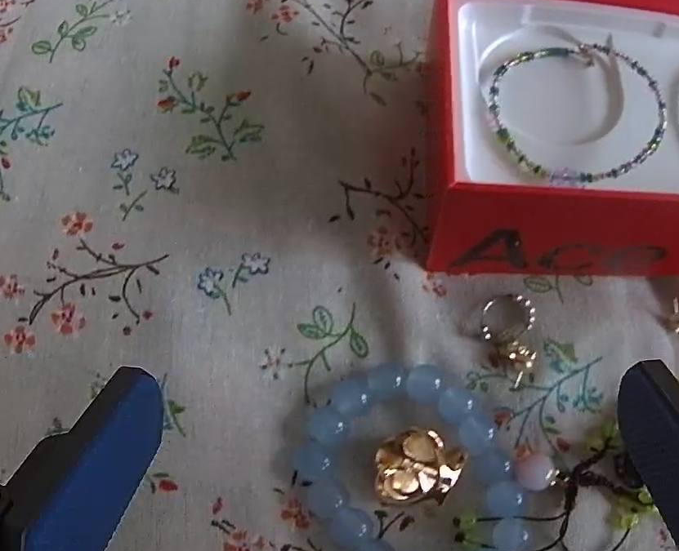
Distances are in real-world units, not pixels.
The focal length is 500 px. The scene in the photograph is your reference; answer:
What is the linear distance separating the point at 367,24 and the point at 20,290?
0.171 metres

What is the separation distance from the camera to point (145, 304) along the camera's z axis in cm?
18.5

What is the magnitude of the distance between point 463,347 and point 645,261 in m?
0.069

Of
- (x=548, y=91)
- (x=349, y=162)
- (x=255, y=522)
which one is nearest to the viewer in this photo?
(x=255, y=522)

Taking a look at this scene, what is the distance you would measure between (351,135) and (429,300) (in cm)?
6.6

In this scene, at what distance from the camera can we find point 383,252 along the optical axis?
198 millimetres

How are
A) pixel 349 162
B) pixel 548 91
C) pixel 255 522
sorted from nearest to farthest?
1. pixel 255 522
2. pixel 548 91
3. pixel 349 162

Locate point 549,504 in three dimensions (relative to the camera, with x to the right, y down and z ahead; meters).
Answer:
(0.062, 0.072, 0.168)

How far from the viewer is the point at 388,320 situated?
0.191 meters

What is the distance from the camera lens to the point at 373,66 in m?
0.227

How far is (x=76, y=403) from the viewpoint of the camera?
17.1 cm

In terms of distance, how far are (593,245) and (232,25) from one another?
164 millimetres

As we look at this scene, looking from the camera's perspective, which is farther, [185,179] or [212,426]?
[185,179]

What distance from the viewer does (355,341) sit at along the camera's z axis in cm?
18.8

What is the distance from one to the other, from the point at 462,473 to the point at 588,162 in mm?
104

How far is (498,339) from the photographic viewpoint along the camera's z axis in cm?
18.9

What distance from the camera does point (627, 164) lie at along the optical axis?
174 mm

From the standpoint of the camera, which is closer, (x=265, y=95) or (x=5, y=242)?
(x=5, y=242)

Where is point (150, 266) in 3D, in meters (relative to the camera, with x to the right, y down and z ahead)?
(-0.061, -0.002, 0.190)

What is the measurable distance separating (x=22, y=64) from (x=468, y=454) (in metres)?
0.226

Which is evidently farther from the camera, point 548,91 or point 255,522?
point 548,91

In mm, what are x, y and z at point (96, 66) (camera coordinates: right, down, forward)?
(-100, -81, 219)

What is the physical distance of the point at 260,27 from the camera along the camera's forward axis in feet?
0.748
